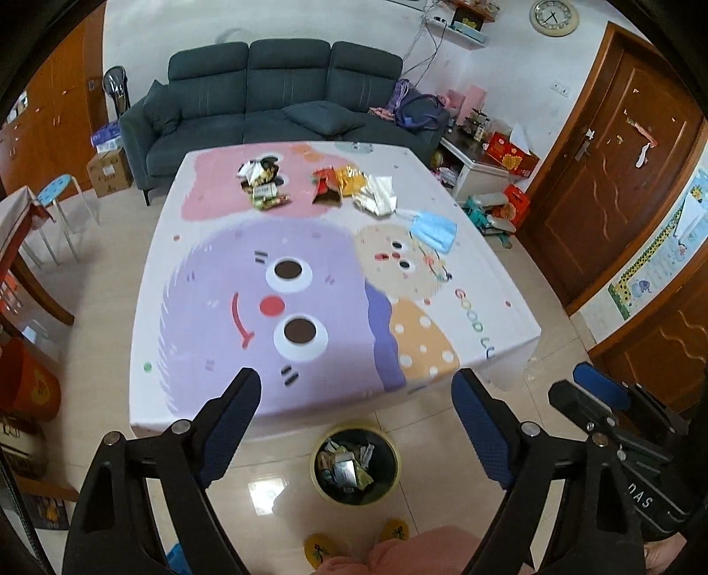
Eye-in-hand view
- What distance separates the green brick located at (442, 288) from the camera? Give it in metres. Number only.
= no green brick visible
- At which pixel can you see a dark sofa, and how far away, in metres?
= (283, 92), 1.45 m
